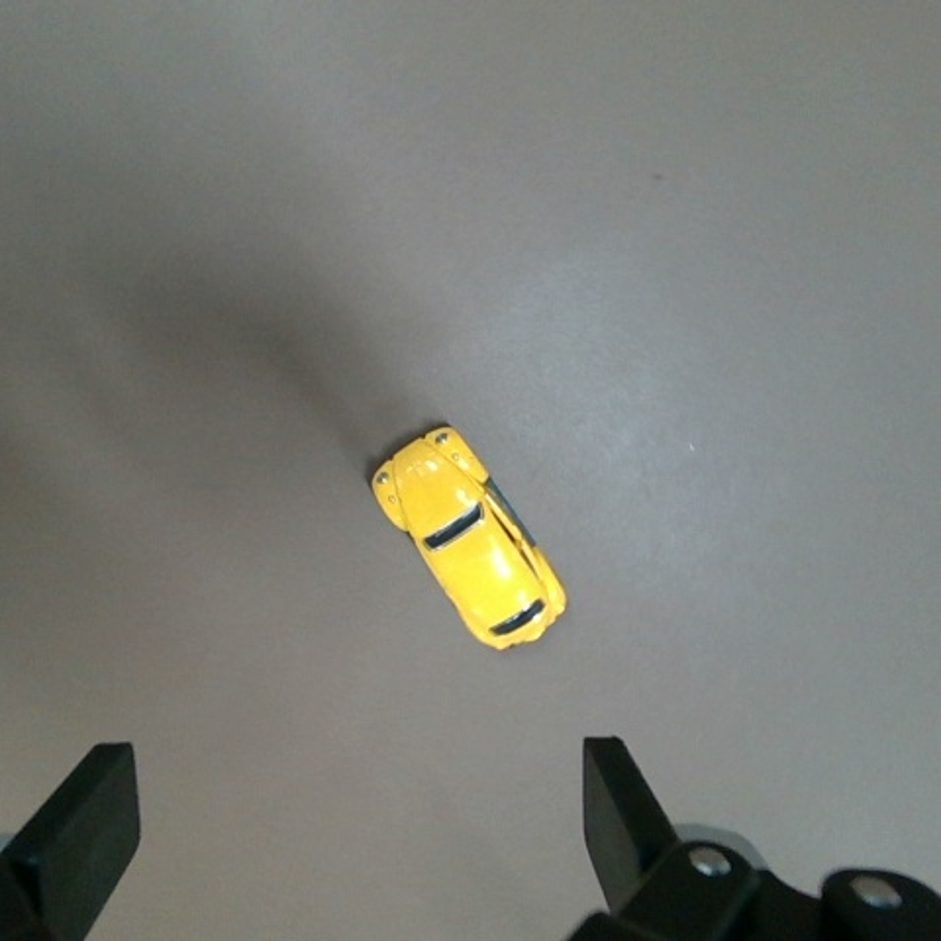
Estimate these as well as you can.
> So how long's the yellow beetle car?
close to 10.0 cm
